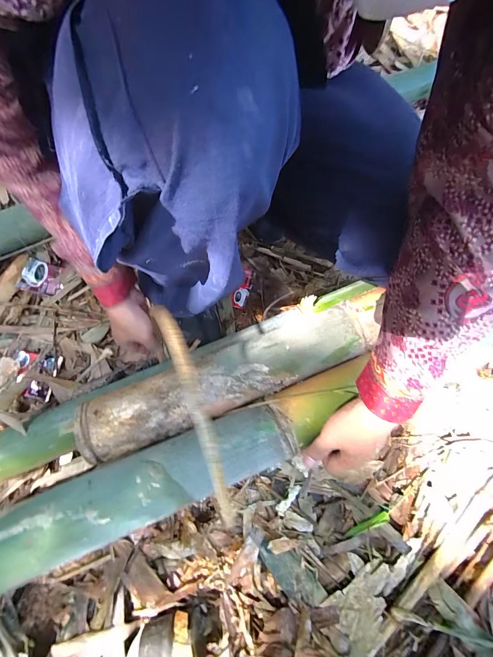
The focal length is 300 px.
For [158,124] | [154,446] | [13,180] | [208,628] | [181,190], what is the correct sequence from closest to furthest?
[158,124]
[181,190]
[13,180]
[154,446]
[208,628]

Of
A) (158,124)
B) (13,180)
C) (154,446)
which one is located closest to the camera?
(158,124)

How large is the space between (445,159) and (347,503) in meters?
0.566

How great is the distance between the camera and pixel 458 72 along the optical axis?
0.211m

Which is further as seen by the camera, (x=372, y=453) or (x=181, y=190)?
(x=372, y=453)

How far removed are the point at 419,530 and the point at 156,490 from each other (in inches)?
19.22

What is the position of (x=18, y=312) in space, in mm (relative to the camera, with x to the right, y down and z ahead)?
(-471, -33, 622)

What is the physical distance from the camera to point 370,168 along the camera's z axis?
357 mm

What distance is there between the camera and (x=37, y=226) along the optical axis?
2.038 ft

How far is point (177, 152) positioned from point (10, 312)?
64.9cm

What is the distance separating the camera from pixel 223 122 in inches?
6.23

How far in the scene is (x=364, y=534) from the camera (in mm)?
547

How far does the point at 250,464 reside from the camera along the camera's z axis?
16.07 inches

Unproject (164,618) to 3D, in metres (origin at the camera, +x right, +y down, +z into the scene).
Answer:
(-0.137, 0.486, 0.504)

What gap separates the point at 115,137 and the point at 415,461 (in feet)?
2.282

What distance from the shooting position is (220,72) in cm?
14.8

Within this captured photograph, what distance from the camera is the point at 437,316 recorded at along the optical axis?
10.95 inches

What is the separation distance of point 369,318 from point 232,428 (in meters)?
0.265

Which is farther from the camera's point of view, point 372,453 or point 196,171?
point 372,453

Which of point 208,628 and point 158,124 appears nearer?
point 158,124

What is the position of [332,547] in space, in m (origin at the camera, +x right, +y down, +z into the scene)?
(0.156, 0.400, 0.549)

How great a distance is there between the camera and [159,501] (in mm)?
383

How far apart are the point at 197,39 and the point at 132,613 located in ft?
2.473
